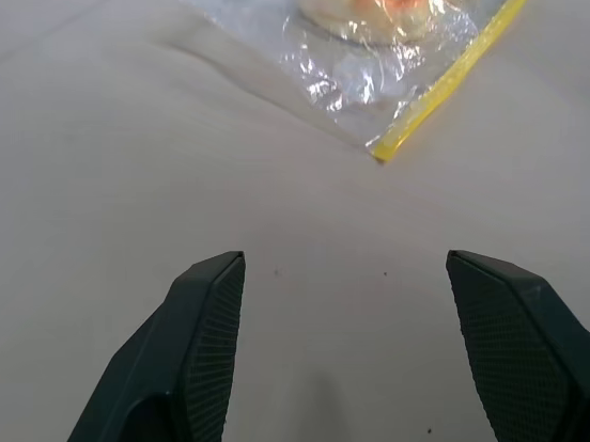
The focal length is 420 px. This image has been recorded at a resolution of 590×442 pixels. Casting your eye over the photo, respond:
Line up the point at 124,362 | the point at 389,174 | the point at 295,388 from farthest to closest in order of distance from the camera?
1. the point at 389,174
2. the point at 295,388
3. the point at 124,362

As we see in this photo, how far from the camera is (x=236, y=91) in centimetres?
20.8

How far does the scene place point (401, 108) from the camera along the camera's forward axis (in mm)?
210

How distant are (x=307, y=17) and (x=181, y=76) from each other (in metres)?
0.089

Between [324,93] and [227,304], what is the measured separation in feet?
0.509

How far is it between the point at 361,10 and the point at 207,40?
9.7 centimetres

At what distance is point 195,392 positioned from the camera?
62mm

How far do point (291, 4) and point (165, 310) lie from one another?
236 millimetres

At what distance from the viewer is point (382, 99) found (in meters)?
0.213

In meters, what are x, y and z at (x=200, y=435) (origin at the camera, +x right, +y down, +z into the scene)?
(-0.014, 0.033, 0.064)

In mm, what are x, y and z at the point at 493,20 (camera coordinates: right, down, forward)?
(120, -121, 252)

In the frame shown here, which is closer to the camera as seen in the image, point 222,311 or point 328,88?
point 222,311

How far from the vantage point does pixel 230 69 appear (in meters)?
0.217

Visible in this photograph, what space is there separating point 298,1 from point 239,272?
0.218 metres

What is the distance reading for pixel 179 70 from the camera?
0.212 meters

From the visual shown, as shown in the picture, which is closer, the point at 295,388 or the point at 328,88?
the point at 295,388

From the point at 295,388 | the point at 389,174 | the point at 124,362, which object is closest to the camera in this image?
the point at 124,362

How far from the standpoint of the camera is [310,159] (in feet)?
0.611

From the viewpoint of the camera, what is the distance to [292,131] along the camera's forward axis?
19.5 cm

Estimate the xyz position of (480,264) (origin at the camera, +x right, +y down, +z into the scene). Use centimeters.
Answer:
(3.8, 0.9, 8.6)

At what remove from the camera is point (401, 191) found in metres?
0.179

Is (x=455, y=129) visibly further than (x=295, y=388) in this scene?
Yes

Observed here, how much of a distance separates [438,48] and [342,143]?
0.331 feet
